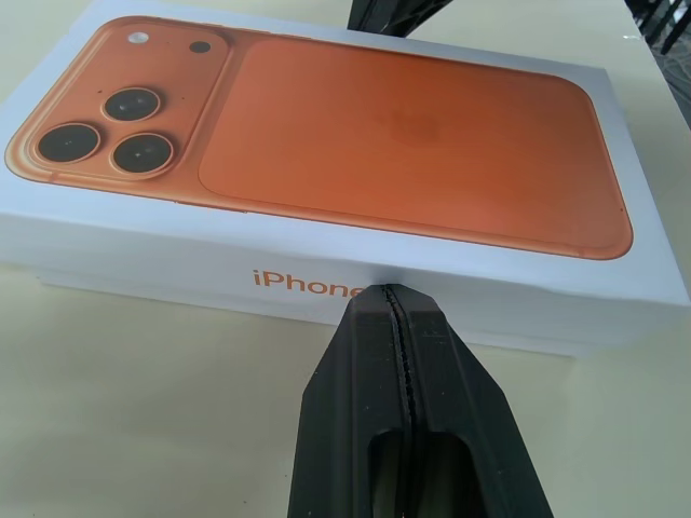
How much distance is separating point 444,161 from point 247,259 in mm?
54

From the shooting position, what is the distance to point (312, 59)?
0.125 metres

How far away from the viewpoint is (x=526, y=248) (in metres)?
0.095

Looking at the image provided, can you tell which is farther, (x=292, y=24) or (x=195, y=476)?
(x=292, y=24)

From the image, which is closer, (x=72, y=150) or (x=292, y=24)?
(x=72, y=150)

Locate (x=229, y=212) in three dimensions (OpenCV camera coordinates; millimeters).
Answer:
(-26, -11, 94)

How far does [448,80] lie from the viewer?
0.124m

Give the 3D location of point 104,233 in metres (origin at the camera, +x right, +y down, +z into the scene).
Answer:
(-0.054, -0.006, 0.094)

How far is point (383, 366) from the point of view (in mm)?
65

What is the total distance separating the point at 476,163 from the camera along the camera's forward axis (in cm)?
10.8

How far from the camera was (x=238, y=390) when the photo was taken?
0.114 m

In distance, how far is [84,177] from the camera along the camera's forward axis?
0.097m

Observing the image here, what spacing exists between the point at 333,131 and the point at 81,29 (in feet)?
0.285

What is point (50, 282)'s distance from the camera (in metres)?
0.125

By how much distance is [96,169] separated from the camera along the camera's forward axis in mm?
99

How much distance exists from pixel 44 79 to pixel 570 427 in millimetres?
172

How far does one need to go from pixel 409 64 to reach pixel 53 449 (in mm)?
142

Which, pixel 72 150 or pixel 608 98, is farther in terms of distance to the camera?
pixel 608 98

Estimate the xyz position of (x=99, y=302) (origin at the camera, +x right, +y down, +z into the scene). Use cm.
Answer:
(-7.3, 1.2, 12.5)

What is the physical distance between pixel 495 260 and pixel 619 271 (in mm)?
29
